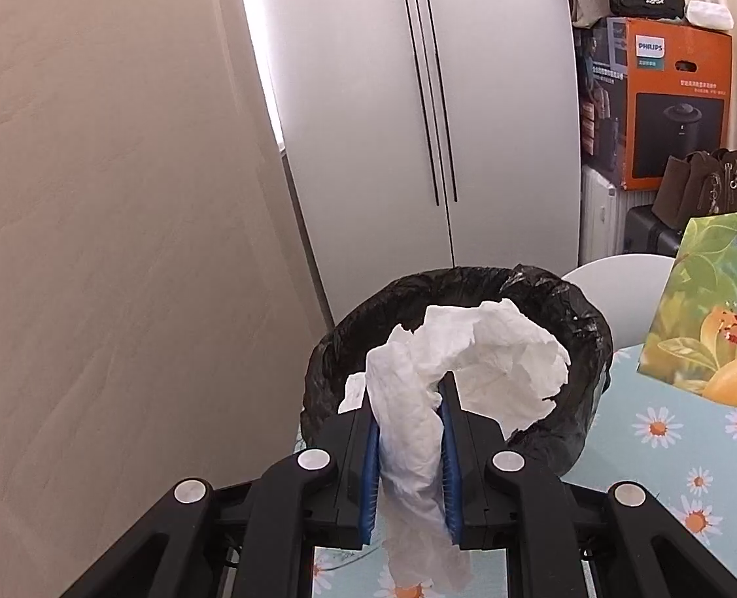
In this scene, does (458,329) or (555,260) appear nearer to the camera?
(458,329)

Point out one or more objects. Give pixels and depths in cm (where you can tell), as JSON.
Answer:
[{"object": "white wardrobe", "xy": [409, 54], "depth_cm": 104.5}, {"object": "carton", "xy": [717, 316], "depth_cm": 14.0}, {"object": "crumpled white tissue", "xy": [474, 362], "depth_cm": 12.9}, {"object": "light blue daisy cloth", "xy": [736, 512]}, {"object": "bin", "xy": [578, 316], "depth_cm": 30.2}]

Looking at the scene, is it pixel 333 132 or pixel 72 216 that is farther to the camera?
pixel 333 132

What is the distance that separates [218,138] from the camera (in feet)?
2.538

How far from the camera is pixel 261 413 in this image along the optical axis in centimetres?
84.1

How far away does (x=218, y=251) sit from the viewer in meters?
0.758

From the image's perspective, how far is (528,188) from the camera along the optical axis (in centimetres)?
125.5

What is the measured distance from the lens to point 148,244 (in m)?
0.540

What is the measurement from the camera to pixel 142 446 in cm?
45.6

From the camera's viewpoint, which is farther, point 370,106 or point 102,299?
point 370,106

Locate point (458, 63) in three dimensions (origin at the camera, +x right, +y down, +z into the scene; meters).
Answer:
(0.258, -0.714, 1.048)

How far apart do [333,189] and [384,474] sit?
4.208ft

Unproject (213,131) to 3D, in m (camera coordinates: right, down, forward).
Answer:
(-0.333, -0.346, 0.751)

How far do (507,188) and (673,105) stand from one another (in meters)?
0.629

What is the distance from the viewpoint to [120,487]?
1.288 feet

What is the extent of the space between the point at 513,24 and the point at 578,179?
581 millimetres

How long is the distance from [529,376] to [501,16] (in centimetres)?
124.3

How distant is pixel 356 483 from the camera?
7.6cm
